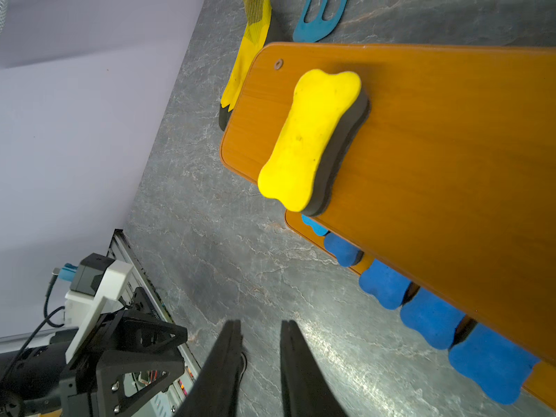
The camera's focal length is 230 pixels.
The surface at x=296, y=237 nearer to the lens than the surface at x=518, y=401? Answer yes or no. Answer: No.
Ranking the surface at x=293, y=240 and the surface at x=64, y=232 by distance from the camera, which comes out farther? Answer: The surface at x=64, y=232.
Nearer to camera: the surface at x=66, y=123, or the surface at x=470, y=150? Answer: The surface at x=470, y=150.
